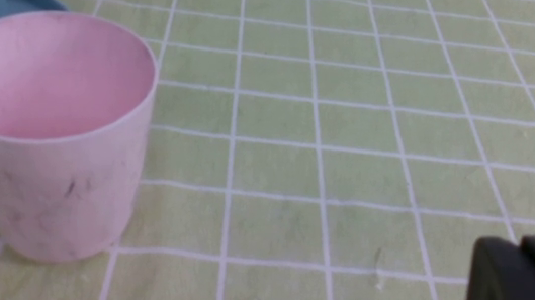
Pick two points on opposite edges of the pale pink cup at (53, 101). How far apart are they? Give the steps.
Actual span ≈ 10.4 cm
Opposite edges: (53, 12), (53, 261)
Span in pixels = 261 - 12 = 249 px
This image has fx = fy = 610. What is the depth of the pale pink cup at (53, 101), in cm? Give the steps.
Depth = focal length * actual span / span in pixels = 610 * 10.4 / 249 = 25.5 cm
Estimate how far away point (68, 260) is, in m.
0.265
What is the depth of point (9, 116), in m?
0.265
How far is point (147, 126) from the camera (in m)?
0.242
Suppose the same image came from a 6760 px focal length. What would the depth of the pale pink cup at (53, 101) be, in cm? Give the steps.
Depth = focal length * actual span / span in pixels = 6760 * 10.4 / 249 = 282.3 cm
